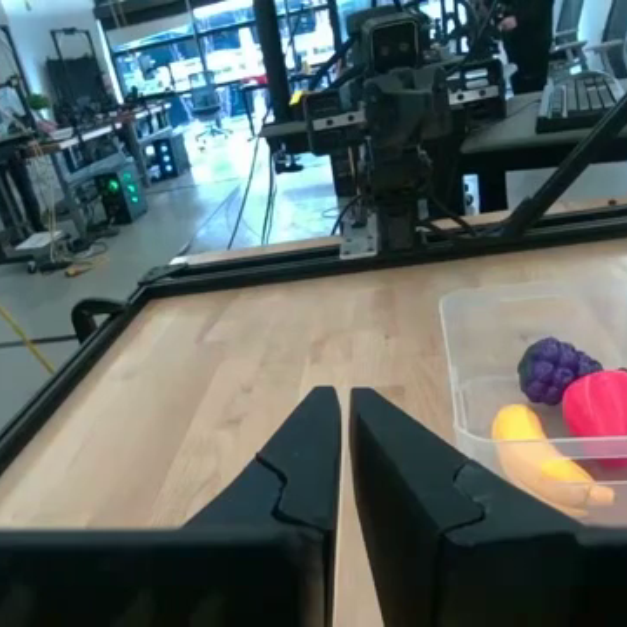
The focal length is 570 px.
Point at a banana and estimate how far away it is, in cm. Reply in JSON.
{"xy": [540, 469], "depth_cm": 30.1}
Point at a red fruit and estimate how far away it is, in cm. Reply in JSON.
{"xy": [613, 401], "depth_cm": 34.0}
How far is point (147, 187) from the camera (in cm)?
546.1
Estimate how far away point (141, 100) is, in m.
4.86
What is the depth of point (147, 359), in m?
0.63
